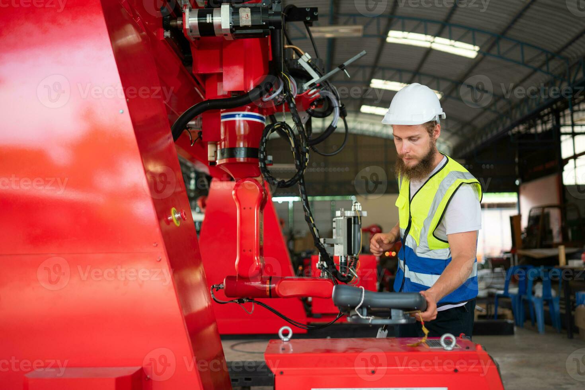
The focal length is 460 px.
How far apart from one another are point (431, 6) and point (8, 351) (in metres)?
11.0

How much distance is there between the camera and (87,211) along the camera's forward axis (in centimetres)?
142

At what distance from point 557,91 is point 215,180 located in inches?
427

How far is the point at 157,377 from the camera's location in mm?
1388

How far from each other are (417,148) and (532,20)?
10394mm

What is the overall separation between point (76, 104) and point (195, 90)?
4.32 feet

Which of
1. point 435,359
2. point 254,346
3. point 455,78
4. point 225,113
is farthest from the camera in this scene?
point 455,78

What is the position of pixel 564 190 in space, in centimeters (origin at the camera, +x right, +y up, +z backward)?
(898, 15, -1527)

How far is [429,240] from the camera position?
71.6 inches

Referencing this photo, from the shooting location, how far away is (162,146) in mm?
1629

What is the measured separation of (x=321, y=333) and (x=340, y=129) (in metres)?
18.7

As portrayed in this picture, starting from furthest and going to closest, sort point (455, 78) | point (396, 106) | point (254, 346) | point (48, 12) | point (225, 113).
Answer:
1. point (455, 78)
2. point (254, 346)
3. point (225, 113)
4. point (396, 106)
5. point (48, 12)

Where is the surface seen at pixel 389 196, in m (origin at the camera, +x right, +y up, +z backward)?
(4.56, -0.07, -21.81)

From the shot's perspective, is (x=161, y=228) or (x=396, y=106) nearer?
(x=161, y=228)

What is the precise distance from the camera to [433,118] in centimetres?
175

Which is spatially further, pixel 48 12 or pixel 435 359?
pixel 48 12

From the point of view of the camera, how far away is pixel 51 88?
143 centimetres

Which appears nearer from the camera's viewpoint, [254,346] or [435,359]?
[435,359]

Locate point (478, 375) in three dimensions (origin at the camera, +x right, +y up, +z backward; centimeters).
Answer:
(49, -47, -121)

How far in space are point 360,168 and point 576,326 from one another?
650 inches

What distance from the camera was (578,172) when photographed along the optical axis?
14.2 meters

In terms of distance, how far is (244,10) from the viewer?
1922 mm

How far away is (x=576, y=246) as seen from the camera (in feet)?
41.9
